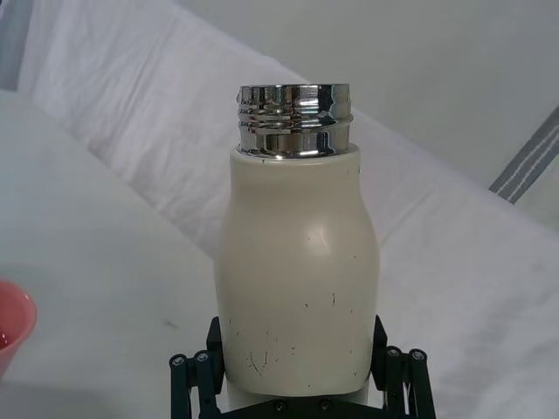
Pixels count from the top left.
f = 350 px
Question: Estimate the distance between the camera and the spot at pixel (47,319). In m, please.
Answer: 0.308 metres.

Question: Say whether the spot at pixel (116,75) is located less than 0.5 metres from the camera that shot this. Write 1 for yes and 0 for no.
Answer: 0

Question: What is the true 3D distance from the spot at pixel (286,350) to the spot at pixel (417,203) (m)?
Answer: 0.405 metres.

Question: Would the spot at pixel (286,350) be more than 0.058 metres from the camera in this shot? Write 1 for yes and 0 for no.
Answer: 1

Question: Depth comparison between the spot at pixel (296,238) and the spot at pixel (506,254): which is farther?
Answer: The spot at pixel (506,254).

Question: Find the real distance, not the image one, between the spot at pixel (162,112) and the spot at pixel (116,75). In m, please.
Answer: 0.138 metres.

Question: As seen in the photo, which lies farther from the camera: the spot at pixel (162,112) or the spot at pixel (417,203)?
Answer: The spot at pixel (162,112).

